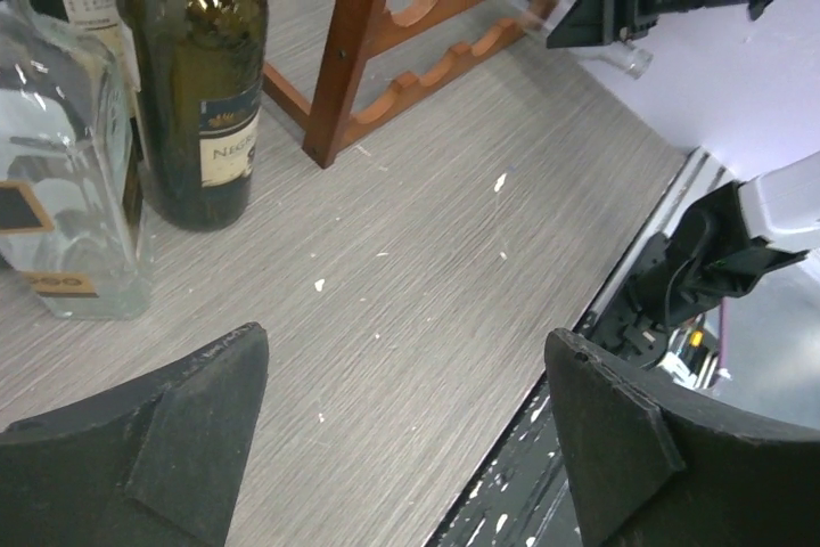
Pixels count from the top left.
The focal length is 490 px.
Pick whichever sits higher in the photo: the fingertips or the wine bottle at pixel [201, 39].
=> the wine bottle at pixel [201, 39]
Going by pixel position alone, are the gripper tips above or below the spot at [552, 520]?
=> above
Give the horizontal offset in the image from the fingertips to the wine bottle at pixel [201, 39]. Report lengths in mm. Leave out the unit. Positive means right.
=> -103
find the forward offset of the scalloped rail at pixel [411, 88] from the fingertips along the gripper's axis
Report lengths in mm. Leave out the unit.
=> 378
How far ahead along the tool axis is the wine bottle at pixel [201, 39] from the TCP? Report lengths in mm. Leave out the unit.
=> 165
